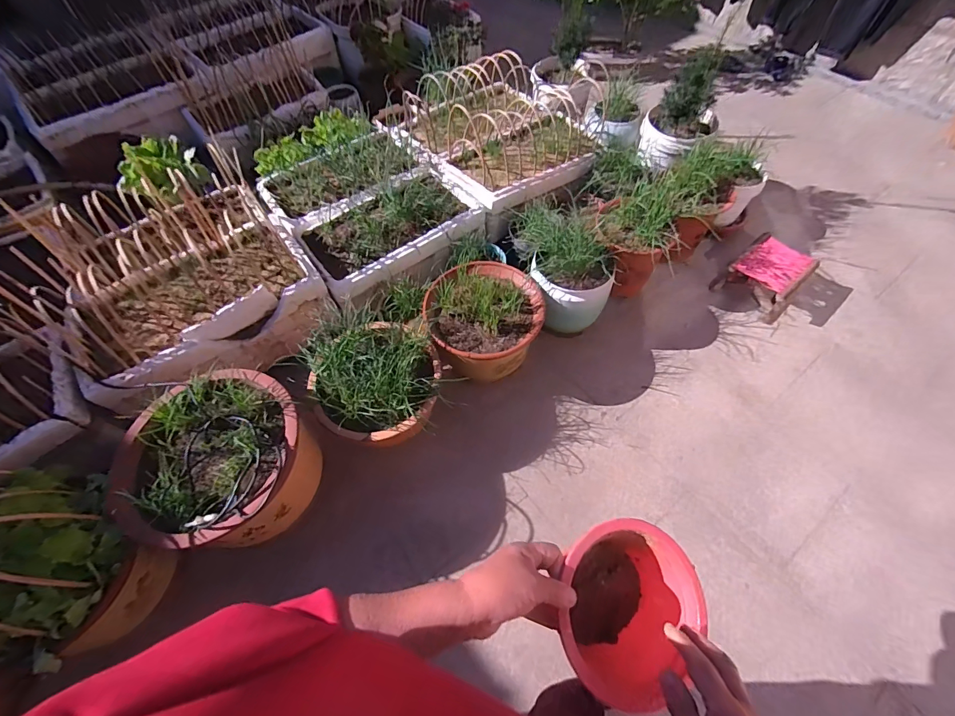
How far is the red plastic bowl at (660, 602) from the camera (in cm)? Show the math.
Edges: (630, 517), (630, 713)
Real size ≈ 23.0 cm
Apparent size = 713 - 517 = 196 px
Focal length ≈ 410 px
Distance = focal length × real size / apparent size = 410 × 23.0 / 196 = 48.1 cm
